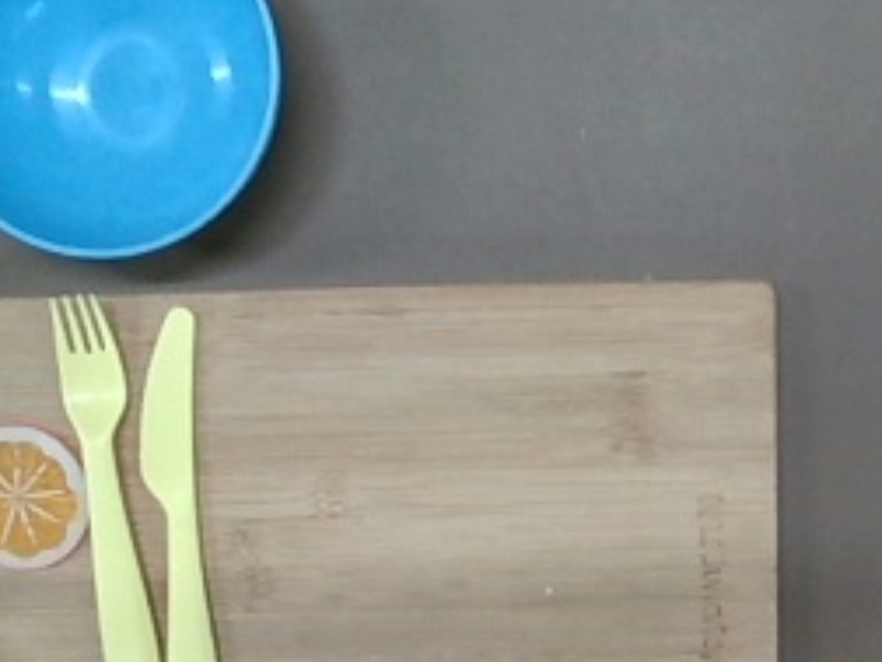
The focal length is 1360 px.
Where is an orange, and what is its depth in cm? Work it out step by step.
Location: (15, 478)
Edge pixels: (17, 425), (17, 565)
Size in the image = 565 - 425 = 140 px
Physical size ~ 5.7 cm
Depth = focal length * physical size / size in the image = 1360 * 5.7 / 140 = 55.4 cm
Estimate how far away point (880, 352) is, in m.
0.548
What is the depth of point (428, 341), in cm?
53.6
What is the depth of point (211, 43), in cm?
52.2
